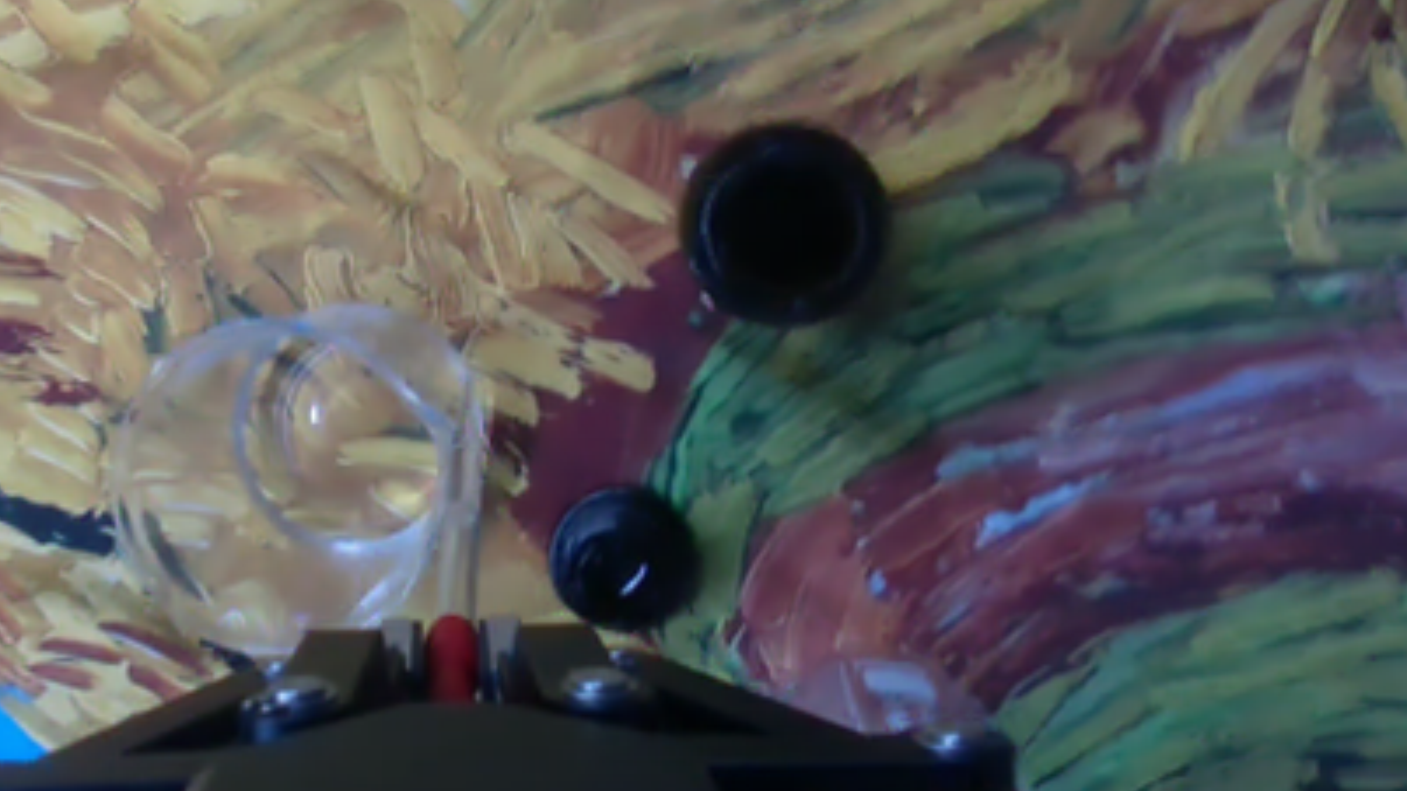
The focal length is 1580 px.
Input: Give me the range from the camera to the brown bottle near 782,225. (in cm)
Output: About 39 centimeters.
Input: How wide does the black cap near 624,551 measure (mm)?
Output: About 46 millimeters.
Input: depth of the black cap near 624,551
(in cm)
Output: About 47 centimeters.
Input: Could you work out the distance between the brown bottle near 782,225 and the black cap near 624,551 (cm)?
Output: About 13 centimeters.
